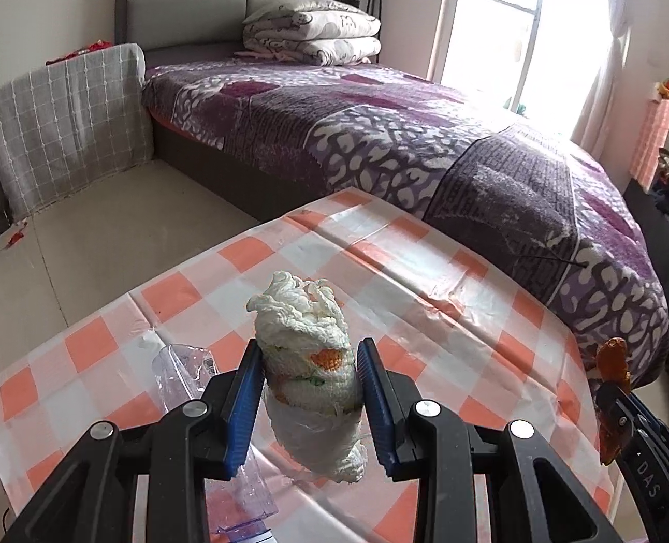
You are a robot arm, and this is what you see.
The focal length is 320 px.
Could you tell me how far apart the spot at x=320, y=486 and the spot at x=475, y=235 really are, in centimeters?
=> 43.3 cm
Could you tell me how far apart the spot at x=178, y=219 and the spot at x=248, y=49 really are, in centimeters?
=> 127.9 cm
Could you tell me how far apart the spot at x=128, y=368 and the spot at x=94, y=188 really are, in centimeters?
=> 106.5 cm
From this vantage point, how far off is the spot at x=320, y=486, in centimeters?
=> 21.5 cm
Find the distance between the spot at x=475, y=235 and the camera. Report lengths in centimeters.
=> 48.9 cm
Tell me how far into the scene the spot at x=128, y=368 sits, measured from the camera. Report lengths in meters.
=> 0.252 m
